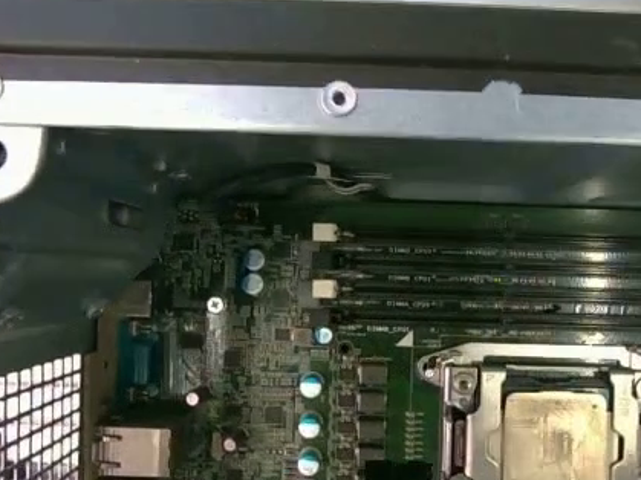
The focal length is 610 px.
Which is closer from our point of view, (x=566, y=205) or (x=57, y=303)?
(x=57, y=303)

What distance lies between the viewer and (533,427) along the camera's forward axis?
21.8 cm

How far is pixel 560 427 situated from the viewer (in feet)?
0.714

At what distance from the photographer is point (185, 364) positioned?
233 mm

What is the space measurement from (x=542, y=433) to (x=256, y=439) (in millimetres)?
107

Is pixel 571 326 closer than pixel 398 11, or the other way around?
pixel 398 11

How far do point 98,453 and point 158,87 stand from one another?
158mm

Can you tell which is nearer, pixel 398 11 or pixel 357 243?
pixel 398 11

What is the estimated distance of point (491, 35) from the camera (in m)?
0.083

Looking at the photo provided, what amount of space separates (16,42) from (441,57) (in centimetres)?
5.9

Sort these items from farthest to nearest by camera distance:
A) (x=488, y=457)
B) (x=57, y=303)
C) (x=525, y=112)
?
(x=488, y=457), (x=57, y=303), (x=525, y=112)

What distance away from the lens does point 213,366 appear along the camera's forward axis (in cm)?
23.3

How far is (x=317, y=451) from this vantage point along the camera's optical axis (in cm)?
22.8

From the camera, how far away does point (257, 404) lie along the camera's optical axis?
9.10 inches

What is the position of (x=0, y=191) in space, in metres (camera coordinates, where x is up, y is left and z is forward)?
(0.007, 0.046, 0.089)

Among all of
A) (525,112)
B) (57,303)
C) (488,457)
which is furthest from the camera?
(488,457)

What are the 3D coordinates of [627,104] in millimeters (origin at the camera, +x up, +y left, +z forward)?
(19, -43, 83)

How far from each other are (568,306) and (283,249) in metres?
0.111

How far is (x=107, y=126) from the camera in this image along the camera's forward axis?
0.287 feet

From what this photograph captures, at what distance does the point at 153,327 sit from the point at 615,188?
6.75 inches

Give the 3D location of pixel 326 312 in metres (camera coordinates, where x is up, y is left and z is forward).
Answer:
(-0.026, -0.002, 0.214)

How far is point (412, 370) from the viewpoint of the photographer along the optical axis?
229mm

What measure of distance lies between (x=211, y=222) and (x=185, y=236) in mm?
11
